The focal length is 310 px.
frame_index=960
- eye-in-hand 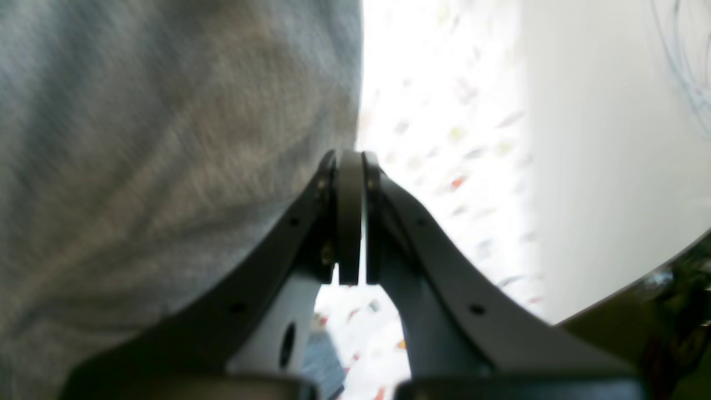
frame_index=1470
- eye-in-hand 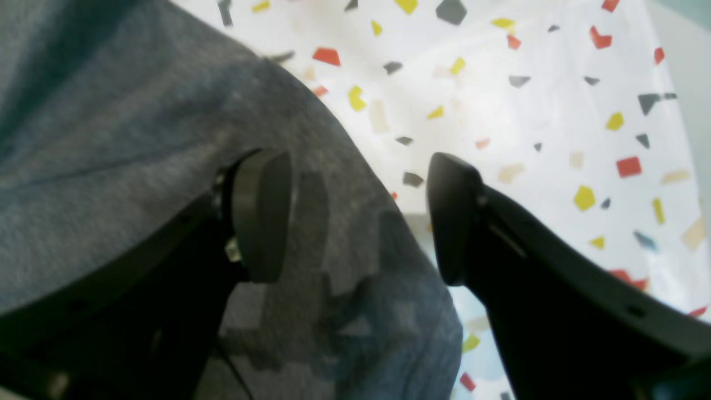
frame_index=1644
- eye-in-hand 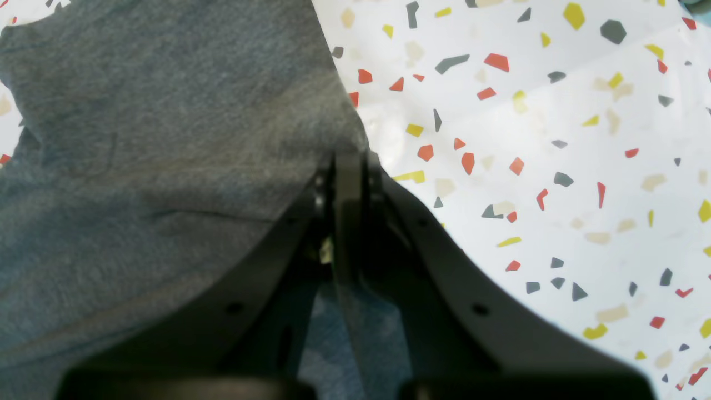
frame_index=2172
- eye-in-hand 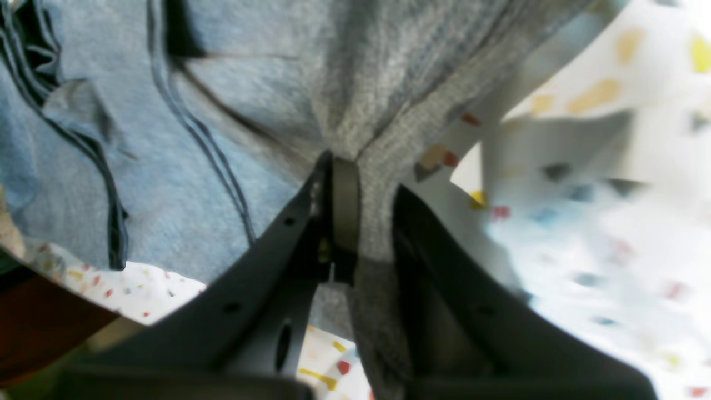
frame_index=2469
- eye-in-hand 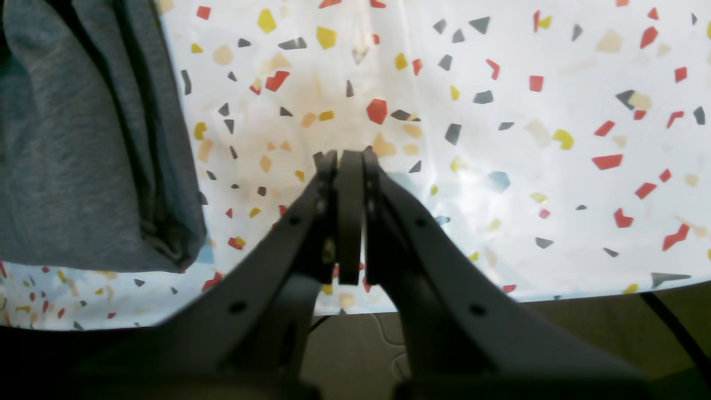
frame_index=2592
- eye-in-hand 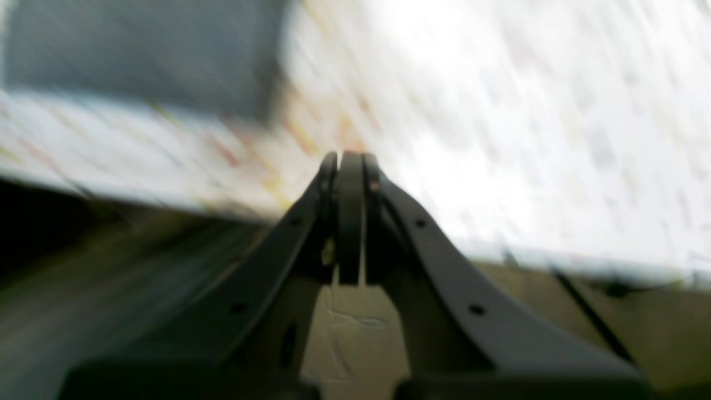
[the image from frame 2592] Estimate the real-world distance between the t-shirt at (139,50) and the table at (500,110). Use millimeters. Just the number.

240

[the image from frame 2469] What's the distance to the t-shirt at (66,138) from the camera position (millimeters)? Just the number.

189

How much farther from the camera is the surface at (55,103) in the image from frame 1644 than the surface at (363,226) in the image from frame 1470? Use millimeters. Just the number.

21

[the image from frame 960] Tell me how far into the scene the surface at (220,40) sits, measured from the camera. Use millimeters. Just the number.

150

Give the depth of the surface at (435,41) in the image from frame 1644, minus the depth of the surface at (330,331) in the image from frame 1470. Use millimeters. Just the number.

39

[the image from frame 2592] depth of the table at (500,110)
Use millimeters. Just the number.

183

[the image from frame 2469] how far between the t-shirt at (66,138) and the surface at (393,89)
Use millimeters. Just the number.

206

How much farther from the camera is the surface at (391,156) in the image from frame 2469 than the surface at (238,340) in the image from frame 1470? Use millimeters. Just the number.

56

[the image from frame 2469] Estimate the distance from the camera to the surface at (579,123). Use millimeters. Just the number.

164

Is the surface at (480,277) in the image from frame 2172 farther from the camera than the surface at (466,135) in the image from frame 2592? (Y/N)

N.

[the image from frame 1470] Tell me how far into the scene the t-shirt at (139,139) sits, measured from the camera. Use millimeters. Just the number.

133

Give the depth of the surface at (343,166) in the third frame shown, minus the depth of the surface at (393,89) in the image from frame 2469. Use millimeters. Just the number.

-73

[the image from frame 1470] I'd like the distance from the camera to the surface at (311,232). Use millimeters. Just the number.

131

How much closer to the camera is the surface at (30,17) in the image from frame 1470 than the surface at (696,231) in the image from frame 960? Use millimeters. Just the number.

167

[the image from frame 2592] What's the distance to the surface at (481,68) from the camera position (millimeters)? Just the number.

179

